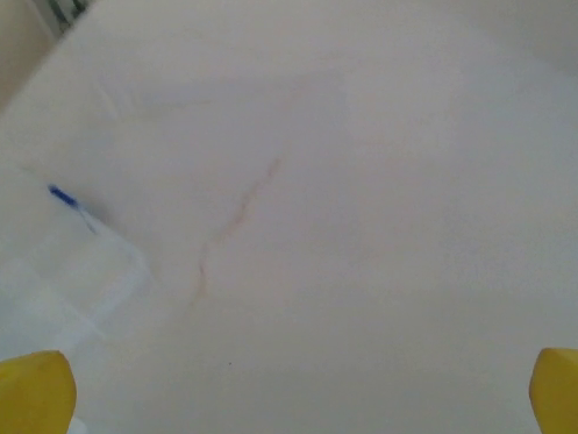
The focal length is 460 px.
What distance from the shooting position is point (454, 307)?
167mm

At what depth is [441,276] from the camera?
0.579 ft

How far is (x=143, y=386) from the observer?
0.169 m

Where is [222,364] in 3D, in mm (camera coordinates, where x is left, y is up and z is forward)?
(24, -54, 169)

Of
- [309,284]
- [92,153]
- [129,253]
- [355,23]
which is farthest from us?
[355,23]

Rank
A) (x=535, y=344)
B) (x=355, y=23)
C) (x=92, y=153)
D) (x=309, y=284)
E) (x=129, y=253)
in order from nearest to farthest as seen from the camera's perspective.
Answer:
(x=535, y=344) < (x=309, y=284) < (x=129, y=253) < (x=92, y=153) < (x=355, y=23)

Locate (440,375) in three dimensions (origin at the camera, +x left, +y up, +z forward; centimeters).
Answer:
(-5.1, -5.3, 15.3)

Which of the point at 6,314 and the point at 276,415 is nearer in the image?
the point at 276,415

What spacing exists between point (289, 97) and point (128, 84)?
118 millimetres

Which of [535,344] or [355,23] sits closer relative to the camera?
[535,344]

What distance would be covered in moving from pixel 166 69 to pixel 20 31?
21.0 cm

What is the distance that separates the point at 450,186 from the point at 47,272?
0.183 metres

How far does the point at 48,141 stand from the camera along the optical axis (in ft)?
0.918

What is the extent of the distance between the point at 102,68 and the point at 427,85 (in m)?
0.229

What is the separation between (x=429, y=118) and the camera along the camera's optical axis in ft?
0.772

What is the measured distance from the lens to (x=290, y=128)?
249mm

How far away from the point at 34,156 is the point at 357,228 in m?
0.201

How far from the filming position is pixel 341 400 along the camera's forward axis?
154 mm

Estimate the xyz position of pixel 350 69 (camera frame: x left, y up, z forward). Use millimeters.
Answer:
(-38, 90, 275)

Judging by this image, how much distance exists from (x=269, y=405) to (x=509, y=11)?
0.278m

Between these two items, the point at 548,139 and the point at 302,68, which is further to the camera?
the point at 302,68

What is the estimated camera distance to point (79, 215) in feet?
0.729

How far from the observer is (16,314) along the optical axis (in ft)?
0.624
